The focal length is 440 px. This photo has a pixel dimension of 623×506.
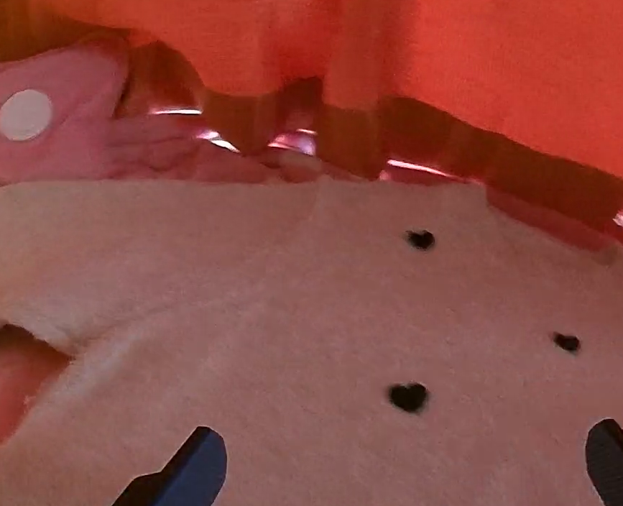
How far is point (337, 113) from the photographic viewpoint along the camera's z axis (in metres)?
0.354

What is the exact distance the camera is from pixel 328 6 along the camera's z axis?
296 mm

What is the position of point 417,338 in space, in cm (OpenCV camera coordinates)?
(5.7, 4.6, 23.3)

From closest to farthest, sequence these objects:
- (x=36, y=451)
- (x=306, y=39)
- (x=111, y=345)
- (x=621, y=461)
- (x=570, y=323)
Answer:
(x=621, y=461) → (x=36, y=451) → (x=111, y=345) → (x=570, y=323) → (x=306, y=39)

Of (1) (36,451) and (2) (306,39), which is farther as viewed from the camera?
(2) (306,39)

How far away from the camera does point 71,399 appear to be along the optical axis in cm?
17.2

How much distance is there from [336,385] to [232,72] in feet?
0.833

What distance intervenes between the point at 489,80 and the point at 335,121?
0.423 feet

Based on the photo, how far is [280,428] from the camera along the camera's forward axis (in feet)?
0.594

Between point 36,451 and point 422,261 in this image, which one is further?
point 422,261

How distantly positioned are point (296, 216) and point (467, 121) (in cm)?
16.2

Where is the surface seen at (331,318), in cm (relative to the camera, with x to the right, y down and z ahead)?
(1.1, 3.5, 23.8)

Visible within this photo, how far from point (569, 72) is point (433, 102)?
11.3 cm

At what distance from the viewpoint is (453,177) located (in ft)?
1.267

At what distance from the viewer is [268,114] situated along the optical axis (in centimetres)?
36.9

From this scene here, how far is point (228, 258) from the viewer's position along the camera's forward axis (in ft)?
0.872

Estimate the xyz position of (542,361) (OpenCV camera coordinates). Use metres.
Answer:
(0.132, 0.062, 0.226)

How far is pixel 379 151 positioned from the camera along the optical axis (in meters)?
0.376

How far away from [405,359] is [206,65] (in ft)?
0.881

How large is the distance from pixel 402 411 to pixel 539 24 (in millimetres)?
279

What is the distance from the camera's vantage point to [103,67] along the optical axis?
0.323 meters

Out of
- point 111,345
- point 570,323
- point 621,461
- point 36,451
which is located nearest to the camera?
point 621,461

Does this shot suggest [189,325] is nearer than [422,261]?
Yes
